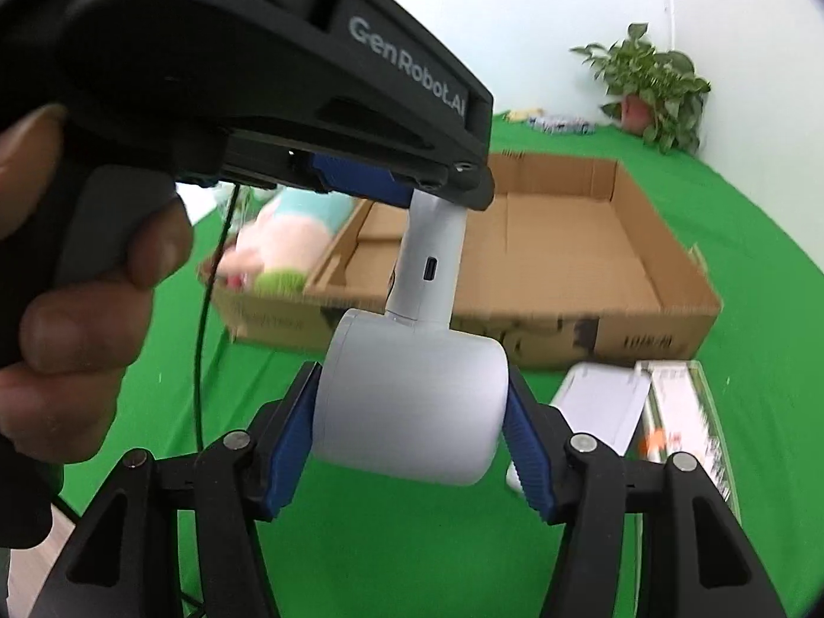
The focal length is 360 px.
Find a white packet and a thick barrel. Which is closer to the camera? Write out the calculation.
White packet: at (602, 402), depth: about 18.4 cm
Thick barrel: at (412, 402), depth: about 10.1 cm
Depths: 10.1 < 18.4
Answer: thick barrel
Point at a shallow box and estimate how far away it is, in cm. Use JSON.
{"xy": [667, 313], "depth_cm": 18.6}
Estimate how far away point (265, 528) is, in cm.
17.0
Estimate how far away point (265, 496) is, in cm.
6.0
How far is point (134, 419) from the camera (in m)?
0.231
